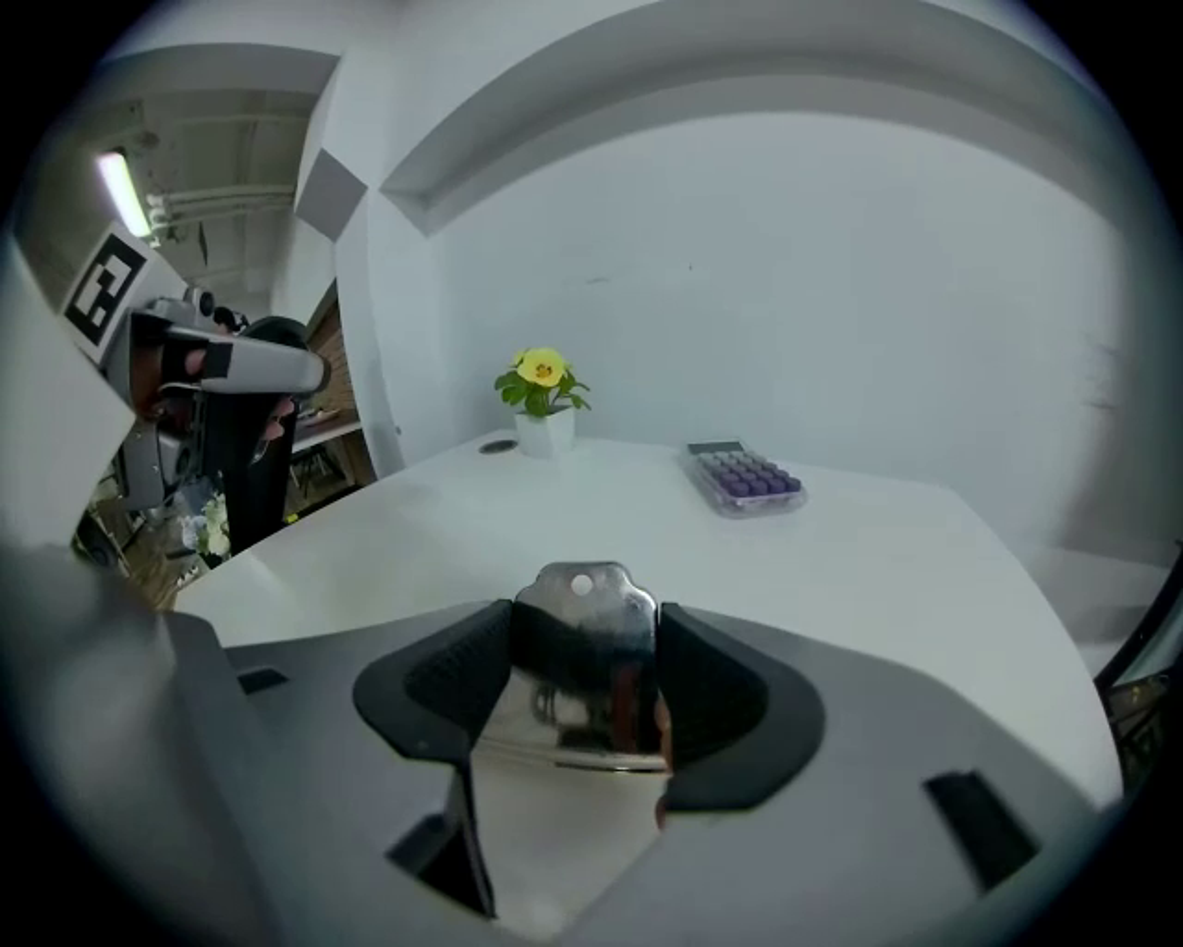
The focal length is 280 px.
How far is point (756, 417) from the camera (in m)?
0.421
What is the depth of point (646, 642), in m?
0.100
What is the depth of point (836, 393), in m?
0.341
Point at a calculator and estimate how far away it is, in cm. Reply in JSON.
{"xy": [742, 481], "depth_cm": 24.7}
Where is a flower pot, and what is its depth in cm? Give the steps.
Pixel: (548, 435)
Endpoints: (517, 437), (574, 430)
Size in pixels = sqrt((574 - 517)^2 + (437 - 430)^2) = 57 px
Actual size: about 8.5 cm
Depth = focal length * actual size / size in pixels = 280 * 8.5 / 57 = 41.8 cm
